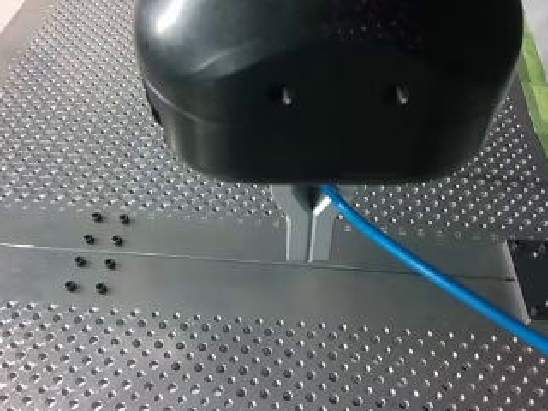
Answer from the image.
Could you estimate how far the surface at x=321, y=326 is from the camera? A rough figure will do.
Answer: 50cm.
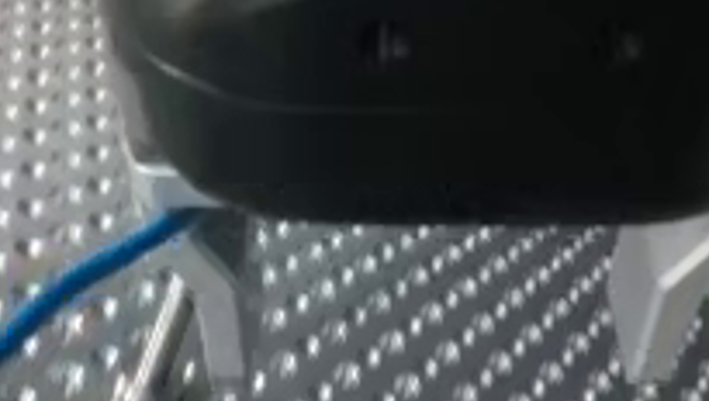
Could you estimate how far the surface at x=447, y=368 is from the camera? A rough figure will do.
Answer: 32cm.
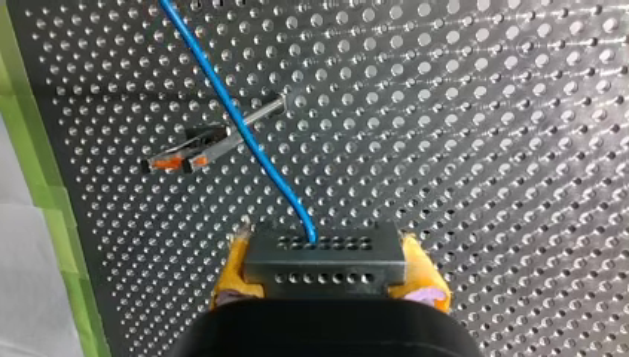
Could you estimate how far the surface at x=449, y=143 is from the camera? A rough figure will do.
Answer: 35cm.
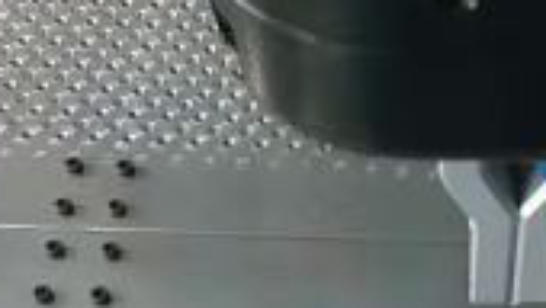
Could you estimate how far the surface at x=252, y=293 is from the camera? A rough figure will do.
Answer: 55cm.
